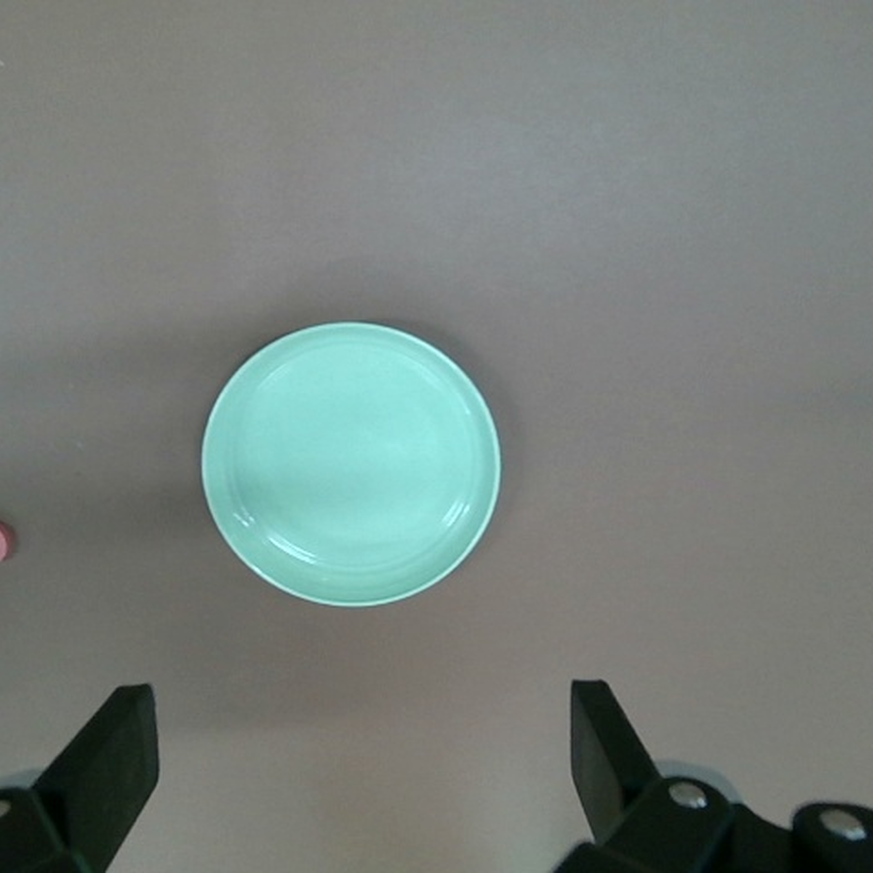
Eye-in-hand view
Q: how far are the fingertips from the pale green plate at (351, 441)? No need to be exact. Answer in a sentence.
The gap from the gripper tips to the pale green plate at (351, 441) is around 33 centimeters.
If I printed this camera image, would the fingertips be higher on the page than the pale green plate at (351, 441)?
No.
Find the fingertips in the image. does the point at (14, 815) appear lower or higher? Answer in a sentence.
The point at (14, 815) is lower in the image.
